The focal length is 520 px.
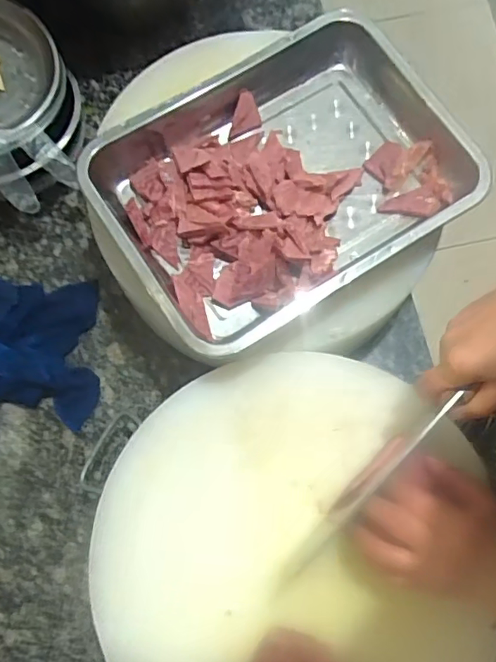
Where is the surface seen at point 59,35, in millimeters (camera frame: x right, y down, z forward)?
(-226, -350, 692)

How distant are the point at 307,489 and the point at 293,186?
12.02 inches

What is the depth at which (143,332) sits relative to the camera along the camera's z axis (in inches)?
24.47

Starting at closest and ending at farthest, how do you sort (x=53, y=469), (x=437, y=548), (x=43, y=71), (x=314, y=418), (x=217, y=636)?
(x=437, y=548) < (x=217, y=636) < (x=314, y=418) < (x=53, y=469) < (x=43, y=71)

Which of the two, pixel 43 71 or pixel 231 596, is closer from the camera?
pixel 231 596

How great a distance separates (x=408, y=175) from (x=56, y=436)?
0.471 meters

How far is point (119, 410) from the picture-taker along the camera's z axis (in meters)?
0.589

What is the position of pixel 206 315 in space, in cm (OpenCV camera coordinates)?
(-4.0, -1.2, 51.6)

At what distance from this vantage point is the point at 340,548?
1.466 ft

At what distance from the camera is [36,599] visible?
20.53 inches

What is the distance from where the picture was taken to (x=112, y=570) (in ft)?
1.447

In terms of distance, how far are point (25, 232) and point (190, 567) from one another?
1.470 ft

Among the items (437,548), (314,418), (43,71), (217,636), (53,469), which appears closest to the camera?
(437,548)

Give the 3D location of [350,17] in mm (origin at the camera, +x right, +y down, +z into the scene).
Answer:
(108, -320, 587)

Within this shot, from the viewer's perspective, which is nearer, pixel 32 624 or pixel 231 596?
pixel 231 596

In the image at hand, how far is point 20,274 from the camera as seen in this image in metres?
0.647

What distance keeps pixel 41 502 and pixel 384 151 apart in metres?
0.525

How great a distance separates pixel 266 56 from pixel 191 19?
0.265 meters

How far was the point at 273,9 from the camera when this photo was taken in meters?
0.778

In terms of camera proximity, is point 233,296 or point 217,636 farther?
point 233,296

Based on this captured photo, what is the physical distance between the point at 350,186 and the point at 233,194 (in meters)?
0.124

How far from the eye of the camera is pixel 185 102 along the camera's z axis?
56.0 cm

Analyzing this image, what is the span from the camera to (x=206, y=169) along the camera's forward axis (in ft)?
1.789
